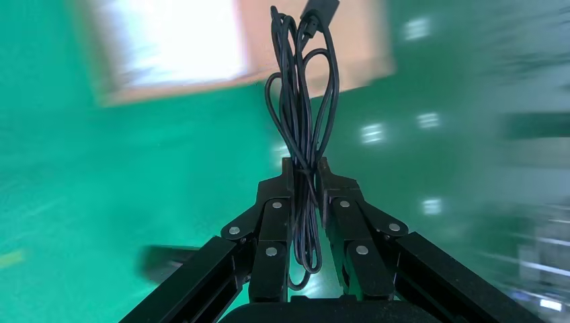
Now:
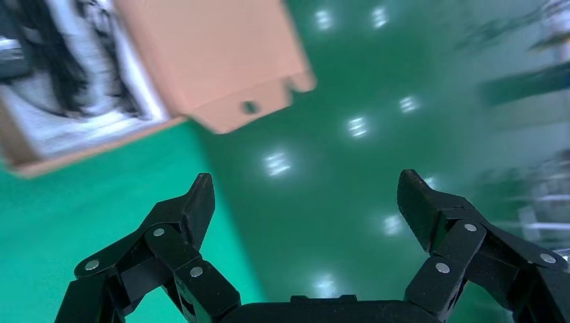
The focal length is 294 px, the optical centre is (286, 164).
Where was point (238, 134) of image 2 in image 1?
hidden
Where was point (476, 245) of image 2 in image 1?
on the gripper
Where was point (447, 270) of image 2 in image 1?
on the gripper
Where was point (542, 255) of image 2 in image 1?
on the gripper
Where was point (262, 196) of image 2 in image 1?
hidden
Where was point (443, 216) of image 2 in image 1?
on the gripper
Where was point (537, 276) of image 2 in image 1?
on the gripper
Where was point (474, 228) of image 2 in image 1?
on the gripper
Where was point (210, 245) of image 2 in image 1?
hidden
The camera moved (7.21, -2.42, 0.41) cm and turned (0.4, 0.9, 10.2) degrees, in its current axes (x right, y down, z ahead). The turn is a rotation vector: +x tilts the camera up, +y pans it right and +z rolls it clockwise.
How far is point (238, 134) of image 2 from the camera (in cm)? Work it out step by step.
Same point in image 1: hidden, so can't triangulate
Depth: about 47.3 cm
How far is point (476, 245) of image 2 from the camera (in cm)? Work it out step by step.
Same point in image 1: it moves with the camera, so can't triangulate
Depth: about 9.0 cm
